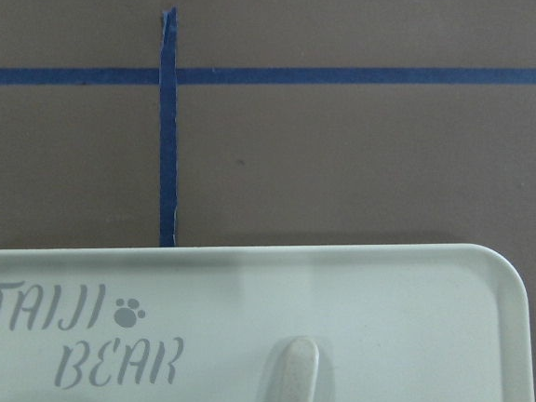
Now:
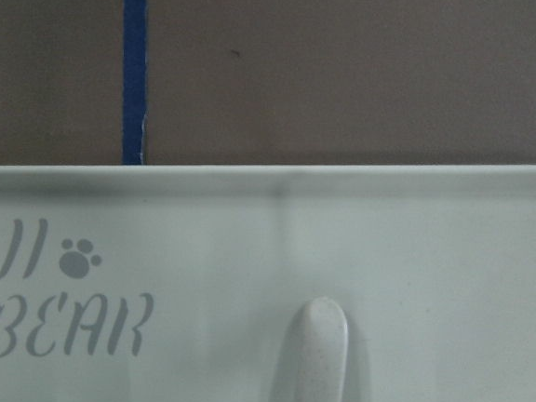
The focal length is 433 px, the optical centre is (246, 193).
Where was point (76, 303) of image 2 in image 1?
[127, 346]
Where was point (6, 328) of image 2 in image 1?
[74, 366]
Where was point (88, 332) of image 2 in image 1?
[136, 367]
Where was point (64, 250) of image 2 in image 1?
[118, 307]
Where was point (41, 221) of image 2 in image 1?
[100, 285]
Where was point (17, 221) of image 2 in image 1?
[82, 286]
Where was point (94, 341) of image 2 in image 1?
[140, 373]
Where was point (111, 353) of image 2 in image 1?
[152, 382]
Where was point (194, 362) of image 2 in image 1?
[212, 387]
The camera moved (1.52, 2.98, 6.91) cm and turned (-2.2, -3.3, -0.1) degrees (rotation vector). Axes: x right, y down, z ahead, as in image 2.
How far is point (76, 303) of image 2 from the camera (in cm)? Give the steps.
In image 1: (127, 346)
Lens distortion: small
Without the rotation = (127, 346) rotated by (2.2, 3.3, 0.1) degrees = (155, 325)
Shift in x = 155 - 76 = 79 px
Pixels from centre = 155 - 246 = -91 px
Depth = (focal length · move right - pixels from centre · move ahead) / shift = (433 · 1.52 - (-91) · 6.91) / 79 = (658.16 - (-628.81)) / 79 = 1286.97 / 79 = 16.3 cm
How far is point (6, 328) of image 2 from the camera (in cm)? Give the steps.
In image 1: (74, 366)
Lens distortion: small
Without the rotation = (74, 366) rotated by (2.2, 3.3, 0.1) degrees = (104, 343)
Shift in x = 104 - 6 = 98 px
Pixels from centre = 104 - 246 = -142 px
Depth = (focal length · move right - pixels from centre · move ahead) / shift = (433 · 1.52 - (-142) · 6.91) / 98 = (658.16 - (-981.22)) / 98 = 1639.38 / 98 = 16.7 cm
